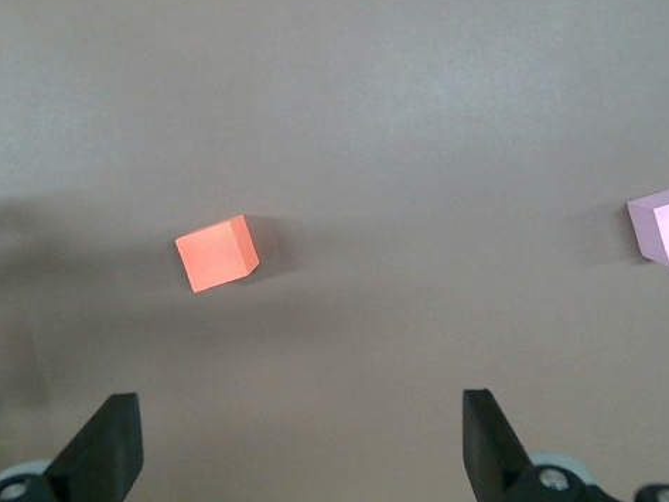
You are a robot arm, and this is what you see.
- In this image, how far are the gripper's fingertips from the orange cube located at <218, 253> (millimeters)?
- 413 mm
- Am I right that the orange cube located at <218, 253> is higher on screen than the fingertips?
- yes
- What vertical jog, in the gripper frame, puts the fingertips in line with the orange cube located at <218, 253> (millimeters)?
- down by 43 mm
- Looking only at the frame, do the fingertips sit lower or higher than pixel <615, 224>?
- lower
